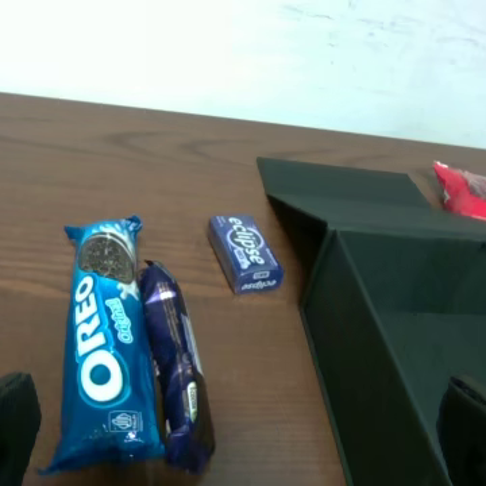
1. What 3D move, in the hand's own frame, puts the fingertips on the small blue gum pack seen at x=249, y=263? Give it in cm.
You'd move 1.0cm right, 9.1cm down and 22.7cm forward.
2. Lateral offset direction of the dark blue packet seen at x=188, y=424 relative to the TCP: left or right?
Should be left.
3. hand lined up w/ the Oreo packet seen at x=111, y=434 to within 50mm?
no
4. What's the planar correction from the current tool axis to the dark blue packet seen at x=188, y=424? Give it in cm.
Shift 2.4cm left and 10.9cm down.
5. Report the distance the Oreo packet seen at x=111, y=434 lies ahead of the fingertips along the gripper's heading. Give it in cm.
Approx. 7.7cm.
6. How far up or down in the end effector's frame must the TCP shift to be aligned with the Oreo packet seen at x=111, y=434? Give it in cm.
You'd move 10.2cm down.
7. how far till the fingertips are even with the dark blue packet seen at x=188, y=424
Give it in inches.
Still 3.5in.
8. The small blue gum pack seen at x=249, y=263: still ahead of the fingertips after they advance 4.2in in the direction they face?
yes
